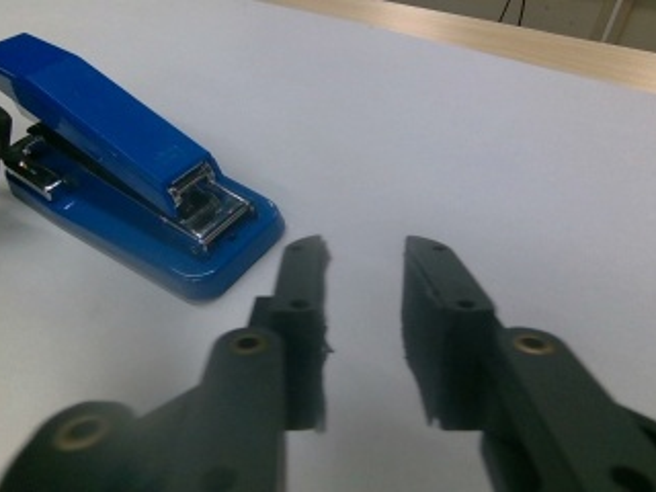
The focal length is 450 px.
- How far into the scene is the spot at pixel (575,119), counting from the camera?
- roughly 0.217 metres
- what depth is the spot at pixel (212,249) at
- roughly 0.154 metres
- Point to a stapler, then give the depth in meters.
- (117,154), 0.150 metres
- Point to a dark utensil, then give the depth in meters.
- not in this picture
